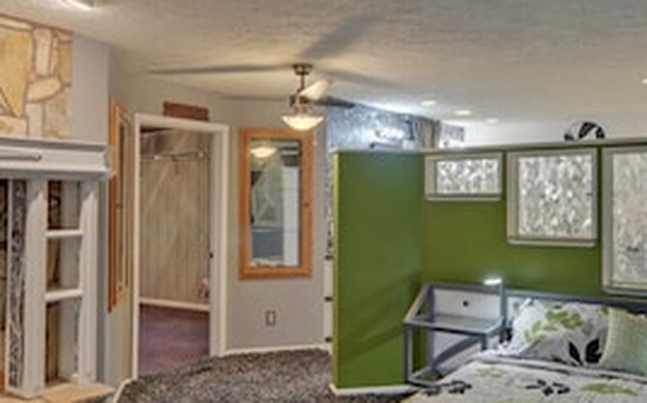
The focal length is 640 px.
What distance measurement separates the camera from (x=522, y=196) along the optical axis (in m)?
4.58

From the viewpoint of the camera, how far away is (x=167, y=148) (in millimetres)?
8362

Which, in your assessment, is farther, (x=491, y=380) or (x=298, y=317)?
(x=298, y=317)

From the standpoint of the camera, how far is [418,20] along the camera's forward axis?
3.67 meters

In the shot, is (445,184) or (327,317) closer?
(445,184)

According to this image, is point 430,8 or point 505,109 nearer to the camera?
point 430,8

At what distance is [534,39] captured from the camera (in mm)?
4090

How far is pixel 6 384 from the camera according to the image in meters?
3.52

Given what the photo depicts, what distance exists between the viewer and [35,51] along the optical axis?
12.3 ft

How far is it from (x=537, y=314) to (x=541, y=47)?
68.5 inches

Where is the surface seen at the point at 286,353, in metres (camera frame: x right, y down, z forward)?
(-0.36, 1.45, 6.05)

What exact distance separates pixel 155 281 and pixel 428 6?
20.8 feet

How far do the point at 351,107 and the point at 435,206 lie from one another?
7.31ft

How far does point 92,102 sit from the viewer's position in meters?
4.05

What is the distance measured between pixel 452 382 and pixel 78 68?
9.44 feet

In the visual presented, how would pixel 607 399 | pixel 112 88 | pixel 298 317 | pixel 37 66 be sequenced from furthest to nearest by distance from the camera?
pixel 298 317, pixel 112 88, pixel 37 66, pixel 607 399

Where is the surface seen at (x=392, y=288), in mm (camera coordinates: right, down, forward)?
(526, 672, 4933)

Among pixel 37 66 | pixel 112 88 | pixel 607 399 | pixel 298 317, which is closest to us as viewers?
pixel 607 399

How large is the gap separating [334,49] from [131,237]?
222 centimetres

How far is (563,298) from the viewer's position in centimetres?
433

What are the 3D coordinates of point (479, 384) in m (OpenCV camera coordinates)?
(0.79, 0.94, 3.27)

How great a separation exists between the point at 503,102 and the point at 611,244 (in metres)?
2.72

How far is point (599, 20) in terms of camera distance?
3.66 m
